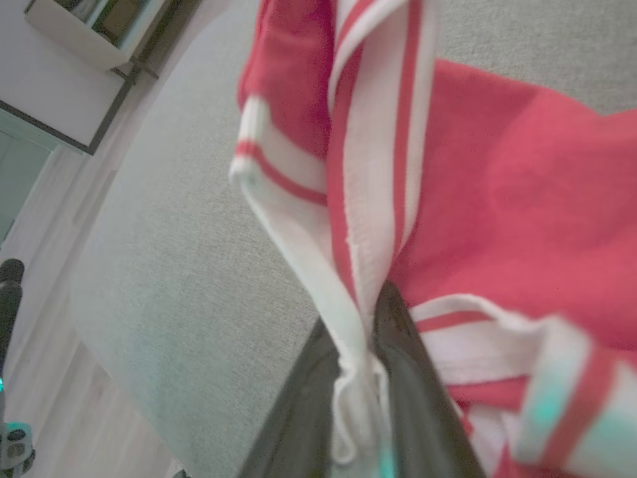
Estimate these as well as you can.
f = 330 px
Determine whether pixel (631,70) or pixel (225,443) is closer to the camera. pixel (631,70)
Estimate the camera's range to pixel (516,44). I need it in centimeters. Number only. 15.9
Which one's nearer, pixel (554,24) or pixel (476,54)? pixel (554,24)
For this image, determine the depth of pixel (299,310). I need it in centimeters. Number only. 18.7
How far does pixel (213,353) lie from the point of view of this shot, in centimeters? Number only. 20.5
